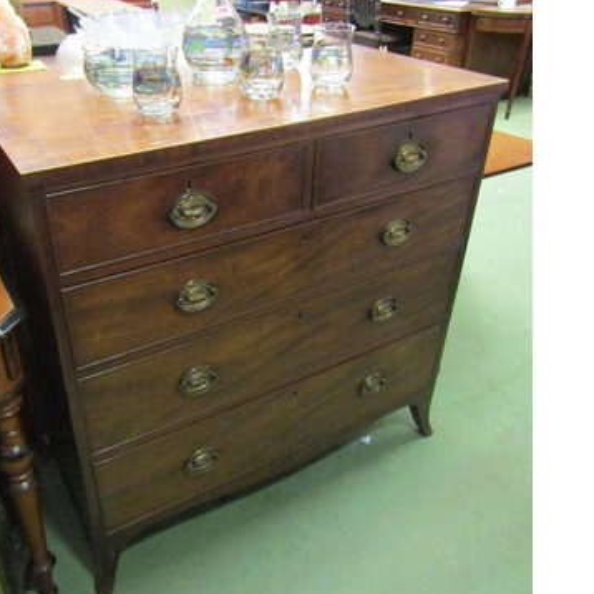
(1) wondering how long the long drawer at (259, 271) is
Answer in m. Tell me briefly.
Solution: Probably 0.82 m.
